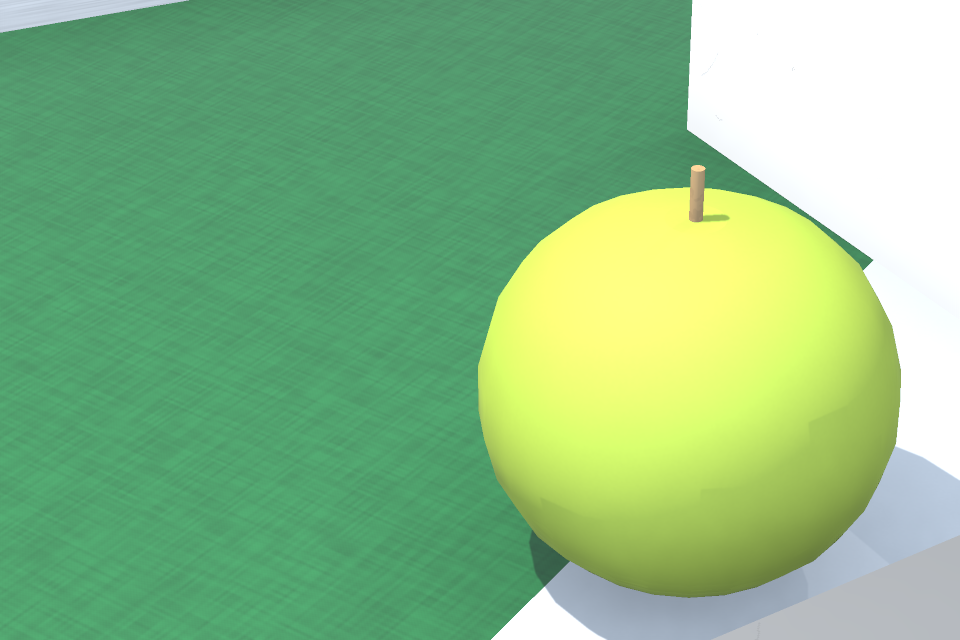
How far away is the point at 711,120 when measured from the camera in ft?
2.015

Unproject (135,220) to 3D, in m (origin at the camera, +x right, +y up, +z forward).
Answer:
(-0.083, 0.024, 0.585)

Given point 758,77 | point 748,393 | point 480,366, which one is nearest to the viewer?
point 748,393

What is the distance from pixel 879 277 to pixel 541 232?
8.1 cm

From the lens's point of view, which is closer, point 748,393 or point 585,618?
point 748,393

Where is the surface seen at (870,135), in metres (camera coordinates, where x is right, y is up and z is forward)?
(0.089, 0.042, 0.555)

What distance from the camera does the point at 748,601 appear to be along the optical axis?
0.454 m

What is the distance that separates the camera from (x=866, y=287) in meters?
0.437

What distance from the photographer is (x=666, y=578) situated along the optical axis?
0.432 meters

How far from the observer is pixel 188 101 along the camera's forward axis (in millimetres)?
642

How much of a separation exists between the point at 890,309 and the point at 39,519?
197mm

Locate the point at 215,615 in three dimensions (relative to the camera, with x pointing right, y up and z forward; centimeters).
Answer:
(-4.9, -5.5, 45.2)

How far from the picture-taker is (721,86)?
1.987 ft

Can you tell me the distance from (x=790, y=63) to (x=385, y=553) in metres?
0.177

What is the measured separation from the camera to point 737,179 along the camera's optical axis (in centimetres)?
60.2

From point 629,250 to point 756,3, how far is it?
173 millimetres

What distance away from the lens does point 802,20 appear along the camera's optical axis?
0.567 meters

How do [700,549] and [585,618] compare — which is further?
[585,618]

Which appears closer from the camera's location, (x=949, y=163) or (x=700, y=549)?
(x=700, y=549)

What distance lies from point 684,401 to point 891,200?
0.521 feet

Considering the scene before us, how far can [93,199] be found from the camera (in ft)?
1.952

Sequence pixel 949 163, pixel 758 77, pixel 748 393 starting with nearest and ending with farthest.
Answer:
pixel 748 393 < pixel 949 163 < pixel 758 77

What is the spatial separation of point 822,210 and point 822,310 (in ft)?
0.528
